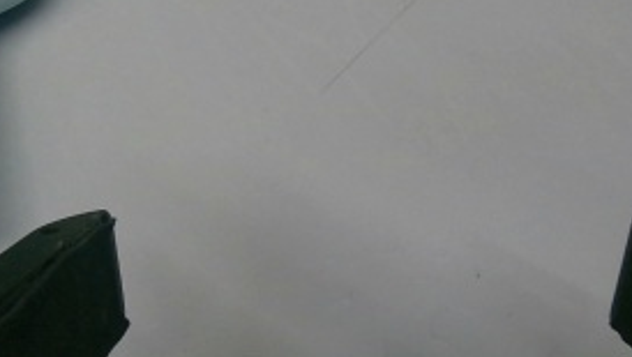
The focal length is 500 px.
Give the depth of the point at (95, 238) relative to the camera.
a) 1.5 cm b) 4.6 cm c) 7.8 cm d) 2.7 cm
c)
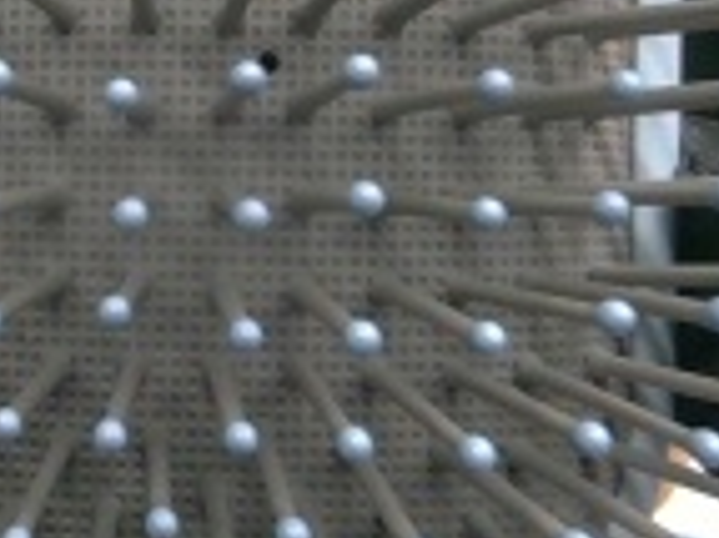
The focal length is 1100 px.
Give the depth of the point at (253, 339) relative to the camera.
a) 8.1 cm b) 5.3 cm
a)
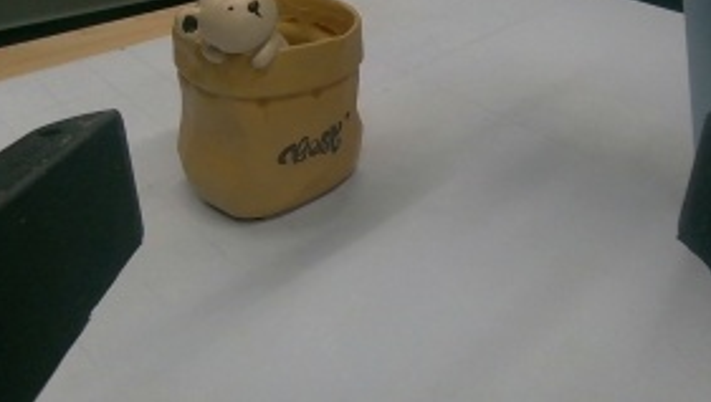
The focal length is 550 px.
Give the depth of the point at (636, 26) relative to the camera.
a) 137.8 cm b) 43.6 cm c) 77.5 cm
b)
